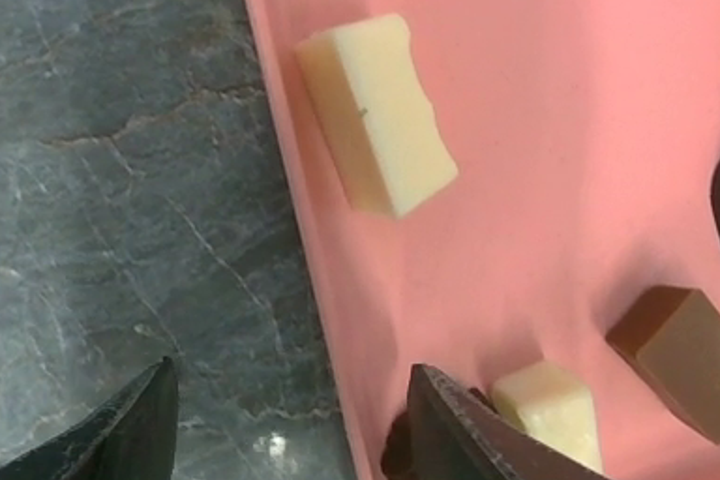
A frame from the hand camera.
If I poke the right side of the brown block at (690, 360), as seen in the image, does it move closer to the cream block at (379, 115)?
(A) yes (B) no
A

Going sideways from the left border of the picture to the brown block at (690, 360), would the path cross the cream block at (379, 115)'s horizontal position?
(A) yes (B) no
A

Would the brown block at (690, 360) have a bigger row number than the cream block at (379, 115) in an image array where row 0 is the top?
(A) no (B) yes
B

Cropping slivers off the image's upper edge, which object is lost sooner, the cream block at (379, 115) or the brown block at (690, 360)?
(A) the brown block (B) the cream block
B

